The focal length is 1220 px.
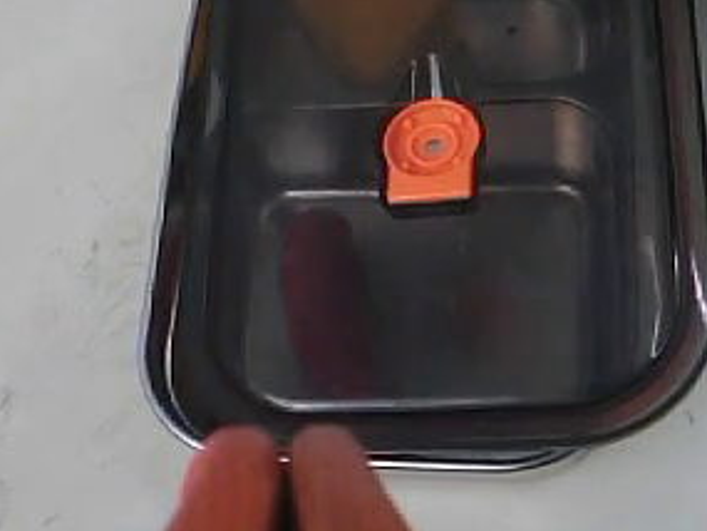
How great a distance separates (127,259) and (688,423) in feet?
0.687

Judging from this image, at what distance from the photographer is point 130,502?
426mm

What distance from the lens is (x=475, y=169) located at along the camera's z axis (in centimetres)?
43.0

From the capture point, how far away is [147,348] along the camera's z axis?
1.243 feet

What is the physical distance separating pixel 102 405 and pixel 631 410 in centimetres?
19.8

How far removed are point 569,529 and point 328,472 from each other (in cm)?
30.5

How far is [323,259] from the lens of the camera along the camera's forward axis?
0.442 m

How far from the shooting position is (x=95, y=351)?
452 millimetres

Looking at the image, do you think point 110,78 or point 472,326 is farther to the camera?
point 110,78

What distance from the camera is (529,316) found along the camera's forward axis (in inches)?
16.47

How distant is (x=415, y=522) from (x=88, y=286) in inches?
6.09

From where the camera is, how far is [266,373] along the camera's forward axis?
427 mm

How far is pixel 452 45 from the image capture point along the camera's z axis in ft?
1.475

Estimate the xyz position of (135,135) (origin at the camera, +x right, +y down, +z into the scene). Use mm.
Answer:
(-88, -53, 488)

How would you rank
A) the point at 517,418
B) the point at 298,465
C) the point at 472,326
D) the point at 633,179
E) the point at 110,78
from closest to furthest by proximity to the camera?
1. the point at 298,465
2. the point at 517,418
3. the point at 633,179
4. the point at 472,326
5. the point at 110,78

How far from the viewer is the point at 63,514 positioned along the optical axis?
1.407ft

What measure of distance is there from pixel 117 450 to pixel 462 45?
0.633 feet

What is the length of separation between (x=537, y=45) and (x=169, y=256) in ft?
0.525

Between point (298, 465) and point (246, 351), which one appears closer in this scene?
point (298, 465)

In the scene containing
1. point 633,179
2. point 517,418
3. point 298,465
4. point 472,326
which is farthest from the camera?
point 472,326

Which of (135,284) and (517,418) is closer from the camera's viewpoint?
(517,418)

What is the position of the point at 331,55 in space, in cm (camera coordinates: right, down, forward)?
(-0.8, -7.7, 44.4)

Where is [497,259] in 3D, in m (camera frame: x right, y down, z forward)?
(0.050, -0.002, 0.428)
